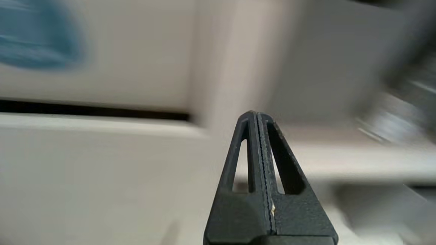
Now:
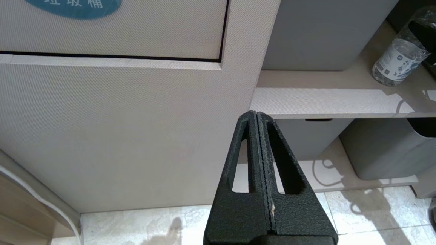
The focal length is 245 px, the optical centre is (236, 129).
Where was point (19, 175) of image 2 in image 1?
out of view
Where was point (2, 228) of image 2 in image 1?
out of view
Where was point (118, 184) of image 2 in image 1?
out of view
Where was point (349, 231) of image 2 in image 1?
out of view
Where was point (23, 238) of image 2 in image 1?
out of view
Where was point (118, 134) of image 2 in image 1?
[68, 199]
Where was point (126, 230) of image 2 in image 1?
out of view
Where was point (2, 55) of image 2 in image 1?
out of view
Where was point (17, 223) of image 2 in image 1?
out of view
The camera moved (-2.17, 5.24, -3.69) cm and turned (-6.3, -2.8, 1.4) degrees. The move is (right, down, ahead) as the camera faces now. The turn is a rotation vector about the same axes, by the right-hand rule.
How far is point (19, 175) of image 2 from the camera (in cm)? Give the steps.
In image 1: out of view, so can't triangulate
Depth by eye: about 40.0 cm
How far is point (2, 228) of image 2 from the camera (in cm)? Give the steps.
In image 1: out of view, so can't triangulate
Depth by eye: about 43.5 cm
